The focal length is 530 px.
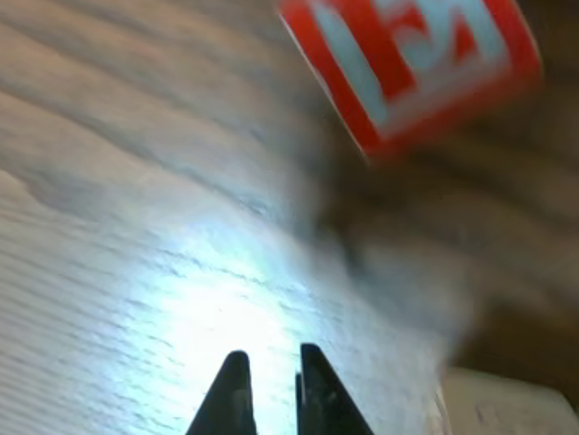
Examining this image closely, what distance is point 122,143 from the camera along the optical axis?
0.12 metres

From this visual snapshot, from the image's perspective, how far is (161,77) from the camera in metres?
0.12

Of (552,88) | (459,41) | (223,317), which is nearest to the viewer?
(459,41)

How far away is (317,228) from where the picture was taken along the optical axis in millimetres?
122

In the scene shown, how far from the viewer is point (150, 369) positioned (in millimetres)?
138

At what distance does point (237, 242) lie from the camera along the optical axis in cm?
12.6

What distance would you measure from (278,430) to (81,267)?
6.6cm

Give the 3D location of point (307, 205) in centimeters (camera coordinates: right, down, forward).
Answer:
(0.4, -0.3, 12.1)

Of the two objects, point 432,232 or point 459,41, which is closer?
point 459,41

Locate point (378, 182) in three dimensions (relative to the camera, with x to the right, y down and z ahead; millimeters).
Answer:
(20, -8, 118)

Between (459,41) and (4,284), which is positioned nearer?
(459,41)

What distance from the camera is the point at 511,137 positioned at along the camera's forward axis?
112mm

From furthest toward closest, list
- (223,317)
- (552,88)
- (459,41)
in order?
1. (223,317)
2. (552,88)
3. (459,41)

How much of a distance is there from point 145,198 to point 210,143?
0.02 m

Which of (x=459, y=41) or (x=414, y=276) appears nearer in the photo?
(x=459, y=41)

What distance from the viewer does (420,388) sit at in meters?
0.13

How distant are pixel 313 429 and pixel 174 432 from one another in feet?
0.29

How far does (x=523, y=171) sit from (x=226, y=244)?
68 mm

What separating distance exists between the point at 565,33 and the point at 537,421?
81 millimetres

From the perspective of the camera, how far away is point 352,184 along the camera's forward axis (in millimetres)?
119

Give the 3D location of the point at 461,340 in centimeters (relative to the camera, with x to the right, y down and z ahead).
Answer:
(4.0, 2.8, 12.5)

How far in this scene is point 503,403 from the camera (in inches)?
4.76
